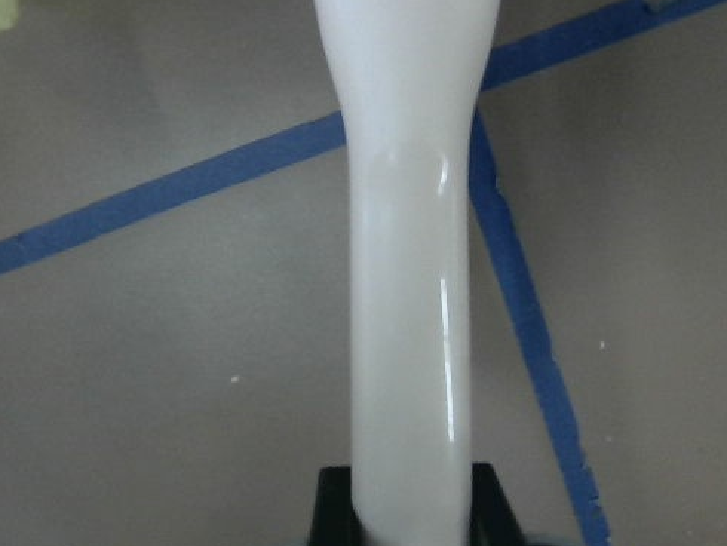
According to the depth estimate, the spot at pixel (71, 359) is 23.1 centimetres from the camera.
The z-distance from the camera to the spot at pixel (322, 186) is 20.4 centimetres.
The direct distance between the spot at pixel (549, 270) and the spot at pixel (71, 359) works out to 15.9 centimetres.
